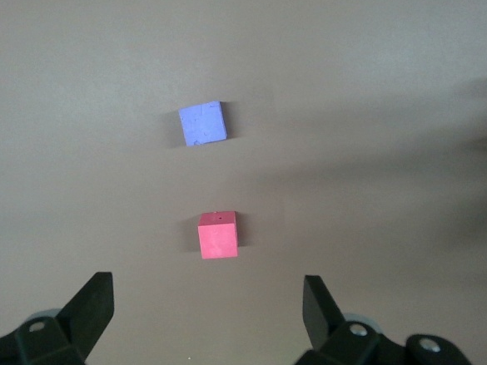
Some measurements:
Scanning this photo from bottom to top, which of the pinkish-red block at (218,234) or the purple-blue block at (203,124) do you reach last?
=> the purple-blue block
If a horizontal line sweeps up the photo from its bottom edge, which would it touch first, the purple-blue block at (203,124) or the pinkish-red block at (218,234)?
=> the pinkish-red block
